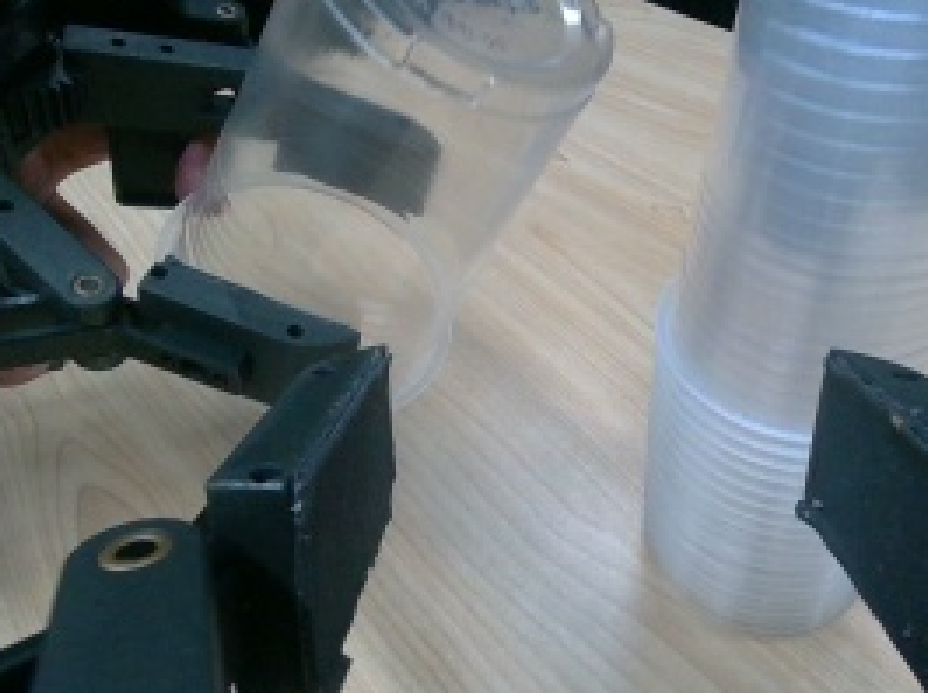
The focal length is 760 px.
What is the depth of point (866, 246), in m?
0.14
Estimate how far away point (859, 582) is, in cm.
9.1
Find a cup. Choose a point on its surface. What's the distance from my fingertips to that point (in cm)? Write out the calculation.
Where the fingertips would meet: at (587, 429), depth: about 11.2 cm
Cup: at (432, 54), depth: about 10.7 cm
Forward = object depth - fingertip depth = 10.7 - 11.2 = -0.5 cm
Right of the fingertips: about -2.2 cm
Down from the fingertips: about -5.3 cm
Straight-line distance = sqrt(forward^2 + right^2 + down^2) = sqrt((-0.5)^2 + (-2.2)^2 + (-5.3)^2) = 5.8 cm
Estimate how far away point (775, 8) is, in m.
0.13
